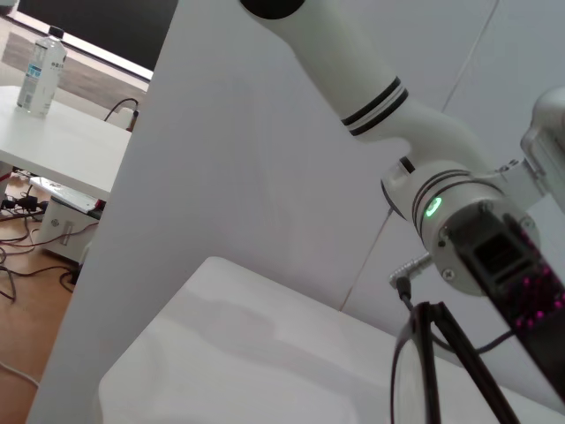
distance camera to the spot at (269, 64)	0.671 metres
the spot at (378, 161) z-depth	0.691 metres
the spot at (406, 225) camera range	0.708 metres
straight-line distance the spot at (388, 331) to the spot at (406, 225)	0.152 metres
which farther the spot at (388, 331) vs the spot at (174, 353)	the spot at (388, 331)
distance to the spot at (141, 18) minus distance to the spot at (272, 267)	2.315 metres
